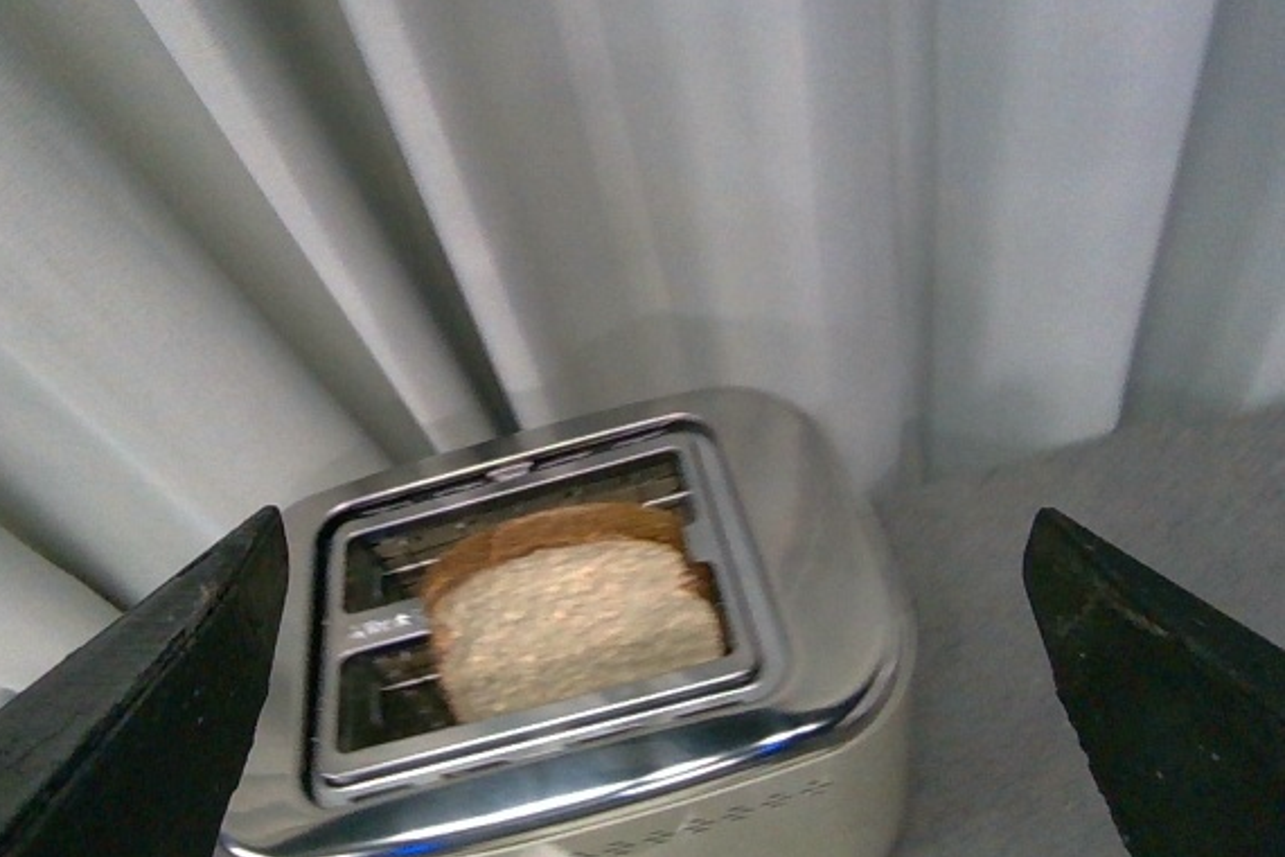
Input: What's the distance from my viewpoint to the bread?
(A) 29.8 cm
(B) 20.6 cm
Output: (A) 29.8 cm
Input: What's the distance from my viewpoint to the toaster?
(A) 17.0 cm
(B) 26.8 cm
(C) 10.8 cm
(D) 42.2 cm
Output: (B) 26.8 cm
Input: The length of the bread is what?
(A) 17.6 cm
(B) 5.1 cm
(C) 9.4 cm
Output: (C) 9.4 cm
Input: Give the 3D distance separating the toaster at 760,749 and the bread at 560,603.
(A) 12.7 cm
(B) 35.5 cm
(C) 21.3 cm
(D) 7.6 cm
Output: (D) 7.6 cm
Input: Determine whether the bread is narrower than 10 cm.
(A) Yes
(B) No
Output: (A) Yes
